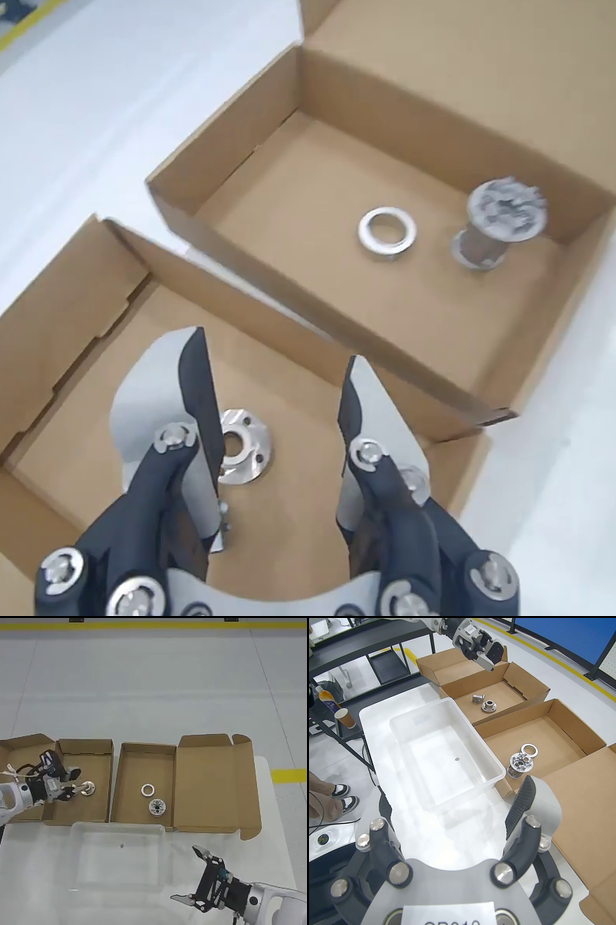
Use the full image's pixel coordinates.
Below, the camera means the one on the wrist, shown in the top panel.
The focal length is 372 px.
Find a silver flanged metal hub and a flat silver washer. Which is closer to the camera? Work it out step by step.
Silver flanged metal hub: at (245, 448), depth ≈ 27.6 cm
Flat silver washer: at (386, 232), depth ≈ 34.0 cm
Depths: 27.6 < 34.0
Answer: silver flanged metal hub
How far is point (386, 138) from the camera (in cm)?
35.9
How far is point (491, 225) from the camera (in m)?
0.282
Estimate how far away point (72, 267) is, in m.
0.286
